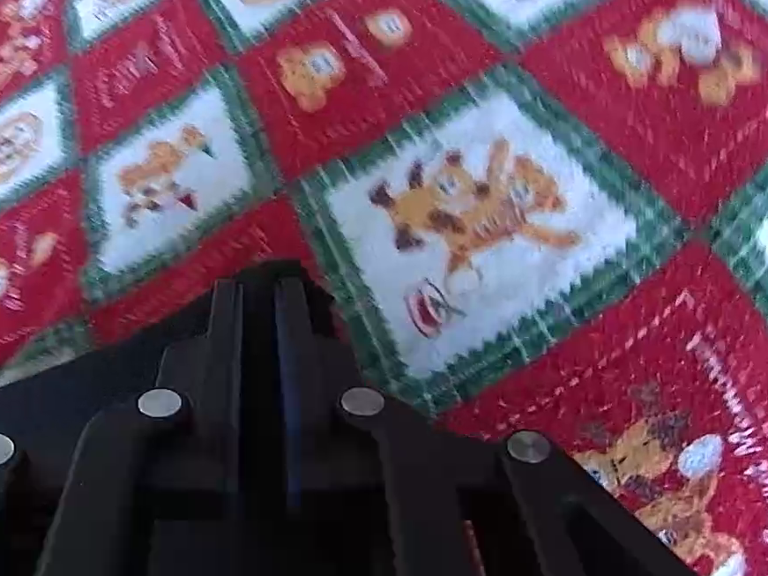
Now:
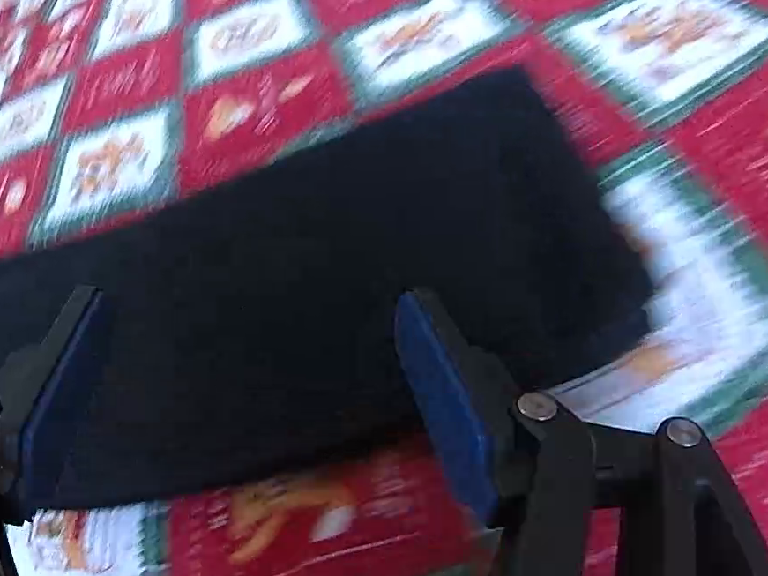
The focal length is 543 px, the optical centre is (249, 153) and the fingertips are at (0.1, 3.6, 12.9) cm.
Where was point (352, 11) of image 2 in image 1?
[110, 115]
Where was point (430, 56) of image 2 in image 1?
[173, 217]
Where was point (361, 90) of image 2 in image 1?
[98, 262]
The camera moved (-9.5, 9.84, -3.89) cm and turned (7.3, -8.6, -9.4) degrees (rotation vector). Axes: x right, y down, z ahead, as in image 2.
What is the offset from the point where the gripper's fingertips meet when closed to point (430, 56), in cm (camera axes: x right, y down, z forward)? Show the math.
Same point in image 1: (173, 217)
Lens distortion: small
Corrected for the turn = (173, 217) rotated by (-7.3, 8.6, 9.4) degrees = (239, 280)
Shift in y = 280 - 56 = 224 px
Pixels from centre = 280 - 153 = 127 px
Depth = (focal length · move down - pixels from centre · move ahead) / shift = (543 · 9.84 - 127 · (-3.89)) / 224 = (5343.12 - (-494.03)) / 224 = 5837.15 / 224 = 26.1 cm
Right of the camera ≈ 9.1 cm
Down from the camera ≈ -4.8 cm
Offset = (right, down, depth) - fingertips = (9.1, -4.8, 26.1) - (0.1, 3.6, 12.9) = (9.0, -8.4, 13.2) cm
Between the fingers? no
